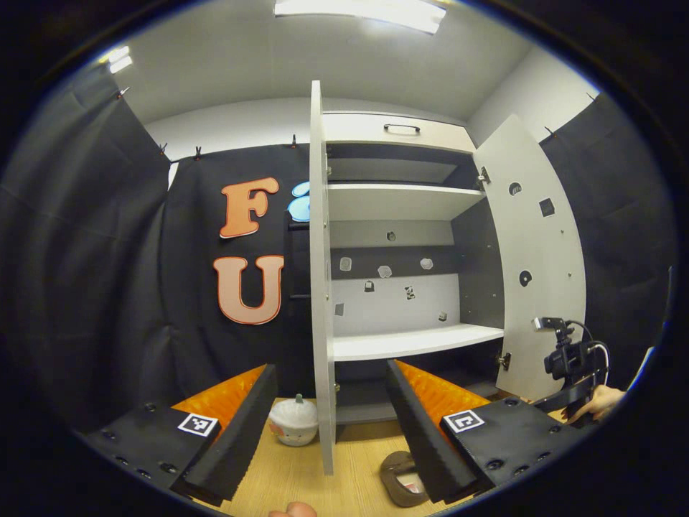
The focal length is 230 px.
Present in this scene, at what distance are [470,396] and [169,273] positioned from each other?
3.353 feet

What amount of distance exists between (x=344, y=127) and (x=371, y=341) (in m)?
0.71

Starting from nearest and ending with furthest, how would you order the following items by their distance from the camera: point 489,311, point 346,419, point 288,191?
point 346,419 < point 489,311 < point 288,191

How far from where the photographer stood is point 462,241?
2.506 ft

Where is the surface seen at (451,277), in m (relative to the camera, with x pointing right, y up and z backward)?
(0.412, -0.081, -0.810)

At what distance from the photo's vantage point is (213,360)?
78.1cm

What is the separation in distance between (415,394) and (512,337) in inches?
23.43

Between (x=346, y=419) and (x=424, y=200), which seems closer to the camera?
(x=346, y=419)

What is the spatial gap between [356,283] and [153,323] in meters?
0.81

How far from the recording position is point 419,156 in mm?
666

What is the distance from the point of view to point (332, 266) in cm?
79.0

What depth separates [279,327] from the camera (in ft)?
2.77

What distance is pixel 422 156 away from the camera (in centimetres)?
66.7

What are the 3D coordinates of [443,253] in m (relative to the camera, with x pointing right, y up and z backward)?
(0.377, 0.024, -0.818)

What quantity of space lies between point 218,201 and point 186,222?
0.598 feet

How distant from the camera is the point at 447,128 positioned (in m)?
0.60

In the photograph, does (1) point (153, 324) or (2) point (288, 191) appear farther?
(2) point (288, 191)

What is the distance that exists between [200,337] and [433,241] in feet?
3.43

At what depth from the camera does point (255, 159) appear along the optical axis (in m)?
0.97

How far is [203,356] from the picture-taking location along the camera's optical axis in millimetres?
757

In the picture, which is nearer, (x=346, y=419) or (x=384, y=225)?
(x=346, y=419)

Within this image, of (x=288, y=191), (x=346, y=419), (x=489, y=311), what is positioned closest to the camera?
(x=346, y=419)

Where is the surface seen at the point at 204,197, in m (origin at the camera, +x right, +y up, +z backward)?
(-0.642, 0.322, -0.882)
